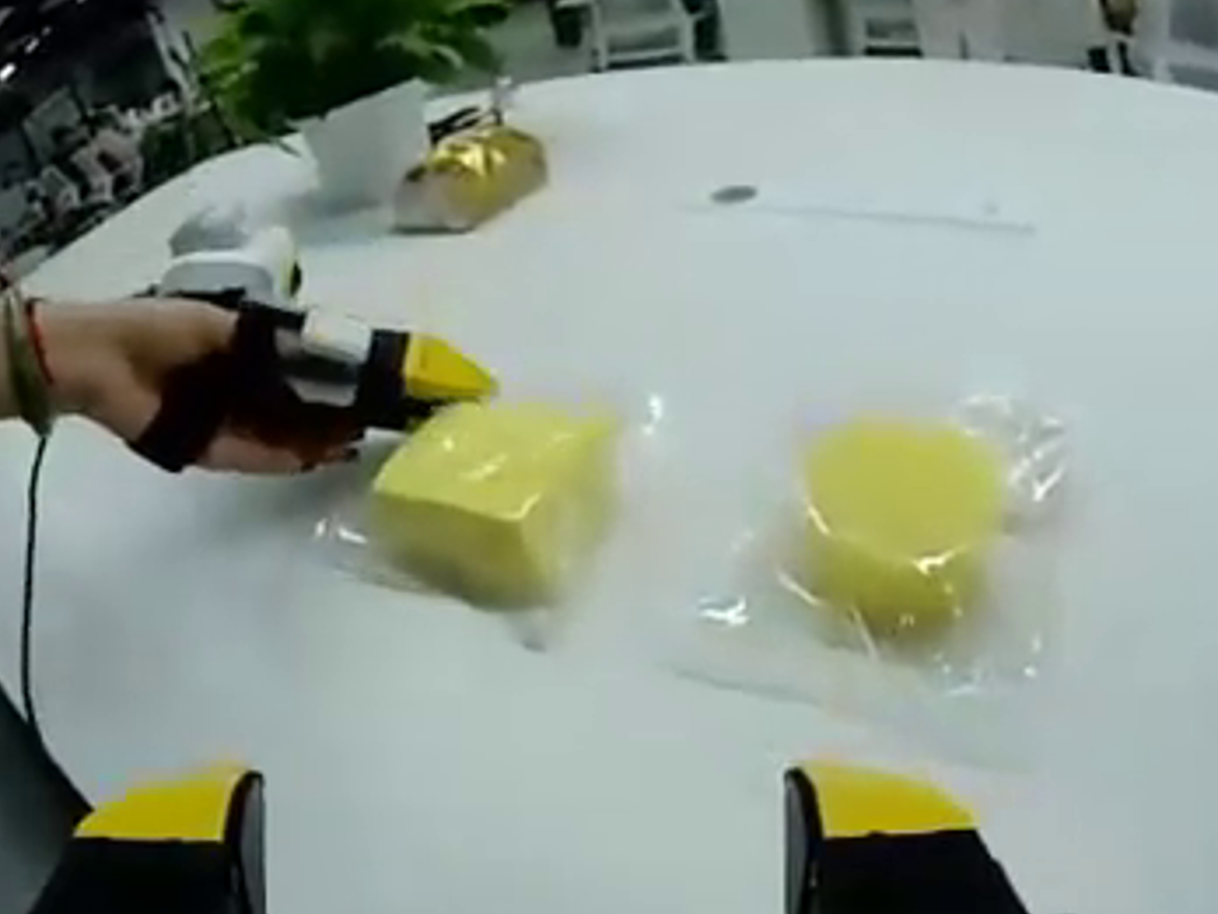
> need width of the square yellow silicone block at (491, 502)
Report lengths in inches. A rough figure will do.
about 4 inches
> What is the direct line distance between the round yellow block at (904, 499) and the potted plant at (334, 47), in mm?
about 713 millimeters
